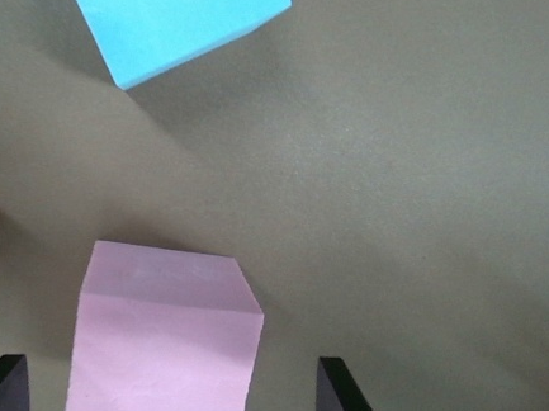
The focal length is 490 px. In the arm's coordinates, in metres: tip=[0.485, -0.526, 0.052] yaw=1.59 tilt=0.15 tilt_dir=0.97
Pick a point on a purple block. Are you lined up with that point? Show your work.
Purple block: pixel (169, 324)
Going straight down, the gripper lands at: (171, 381)
Gap right in the picture ≈ -0.001 m
Gap up in the picture ≈ 0.021 m
Picture right, in the arm's axes = (cos(yaw), sin(yaw)) = (cos(1.59), sin(1.59)) = (-0.019, 1.000)
Picture up, in the arm's axes = (-sin(yaw), cos(yaw)) = (-1.000, -0.019)
Move = gap right × picture right + gap up × picture up = -0.001 × (-0.019, 1.000) + 0.021 × (-1.000, -0.019) = (-0.021, -0.001) m
New position = tip + move = (0.485, -0.526) + (-0.021, -0.001) = (0.464, -0.527) m
Distance to move = √((-0.021)² + (-0.001)²) = 0.021 m
Lined up (within 0.02 m)? 0.021 ≥ 0.02, so no
